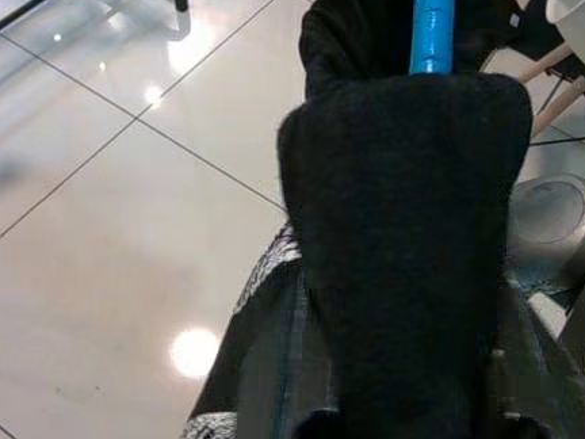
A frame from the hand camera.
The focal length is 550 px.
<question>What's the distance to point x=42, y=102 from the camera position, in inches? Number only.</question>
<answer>44.7</answer>
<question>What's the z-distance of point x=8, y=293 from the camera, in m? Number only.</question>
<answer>0.944</answer>
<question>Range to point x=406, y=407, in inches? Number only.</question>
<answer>2.6</answer>
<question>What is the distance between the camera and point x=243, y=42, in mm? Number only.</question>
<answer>1248</answer>
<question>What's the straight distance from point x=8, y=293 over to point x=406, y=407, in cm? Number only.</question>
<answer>99.5</answer>
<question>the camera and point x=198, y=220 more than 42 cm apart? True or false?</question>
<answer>true</answer>
